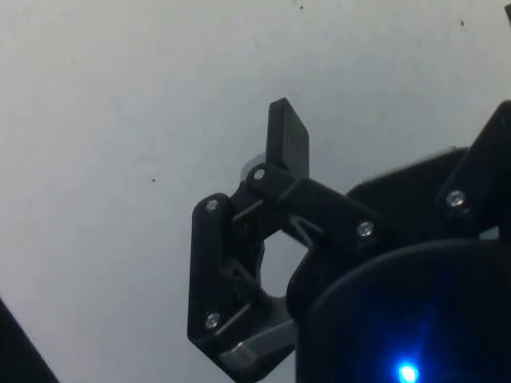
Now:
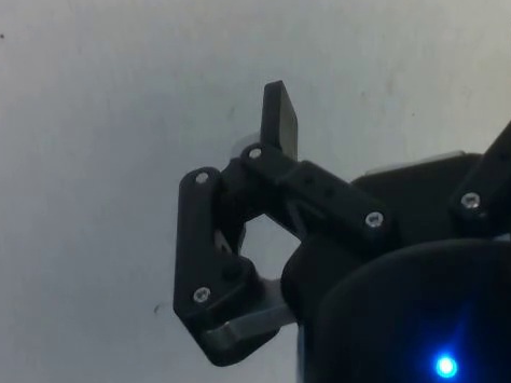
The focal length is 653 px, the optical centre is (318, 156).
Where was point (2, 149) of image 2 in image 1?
[172, 268]
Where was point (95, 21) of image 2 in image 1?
[216, 153]
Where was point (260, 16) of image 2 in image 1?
[343, 119]
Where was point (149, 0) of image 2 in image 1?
[252, 127]
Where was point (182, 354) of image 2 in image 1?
out of view
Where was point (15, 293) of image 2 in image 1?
out of view
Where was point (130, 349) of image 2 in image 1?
out of view
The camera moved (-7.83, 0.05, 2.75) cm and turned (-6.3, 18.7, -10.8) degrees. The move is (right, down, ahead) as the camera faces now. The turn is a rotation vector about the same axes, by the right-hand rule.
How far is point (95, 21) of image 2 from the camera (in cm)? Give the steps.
In image 1: (216, 153)
Lens distortion: small
Corrected for the turn = (216, 153) rotated by (6.3, -18.7, 10.8) degrees = (-14, 33)
Disparity in x = -14 - 95 = -109 px
Pixels from centre = -14 - 318 = -332 px
Depth = (focal length × move right - pixels from centre × move ahead) / disparity = (653 × (-7.83) - (-332) × 2.75) / (-109) = (-5112.99 - (-913)) / (-109) = -4199.99 / (-109) = 38.5 cm
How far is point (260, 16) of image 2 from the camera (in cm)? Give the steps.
In image 1: (343, 119)
Lens distortion: small
Corrected for the turn = (343, 119) rotated by (6.3, -18.7, 10.8) degrees = (139, 28)
Disparity in x = 139 - 260 = -121 px
Pixels from centre = 139 - 318 = -179 px
Depth = (focal length × move right - pixels from centre × move ahead) / disparity = (653 × (-7.83) - (-179) × 2.75) / (-121) = (-5112.99 - (-492.25)) / (-121) = -4620.74 / (-121) = 38.2 cm
